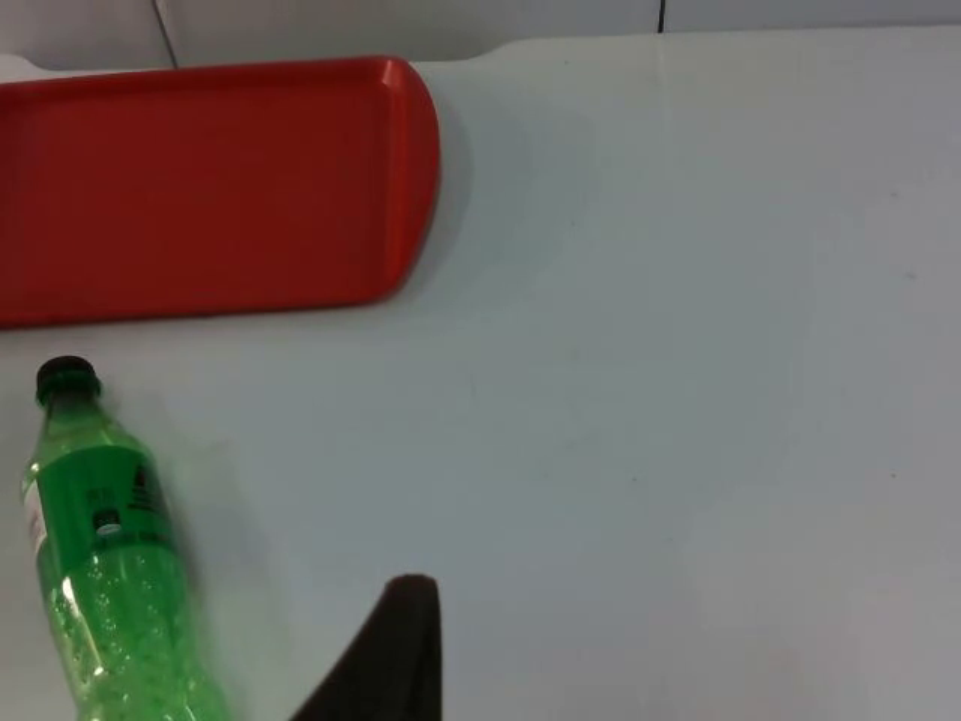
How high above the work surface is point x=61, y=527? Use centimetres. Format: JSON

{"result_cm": 5.8}

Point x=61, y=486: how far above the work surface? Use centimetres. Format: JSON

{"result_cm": 5.8}

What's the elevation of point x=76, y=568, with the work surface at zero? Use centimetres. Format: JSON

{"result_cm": 5.7}

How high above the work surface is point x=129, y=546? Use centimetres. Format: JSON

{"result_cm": 5.6}

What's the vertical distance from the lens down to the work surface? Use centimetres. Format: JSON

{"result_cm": 39.0}

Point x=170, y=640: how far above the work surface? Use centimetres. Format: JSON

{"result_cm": 3.7}

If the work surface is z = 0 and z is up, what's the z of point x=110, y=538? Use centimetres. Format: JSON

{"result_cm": 5.8}

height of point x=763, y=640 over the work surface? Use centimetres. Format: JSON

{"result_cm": 0.0}

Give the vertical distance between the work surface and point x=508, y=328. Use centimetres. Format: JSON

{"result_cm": 0.0}

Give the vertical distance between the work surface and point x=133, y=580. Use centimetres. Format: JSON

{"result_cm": 5.3}

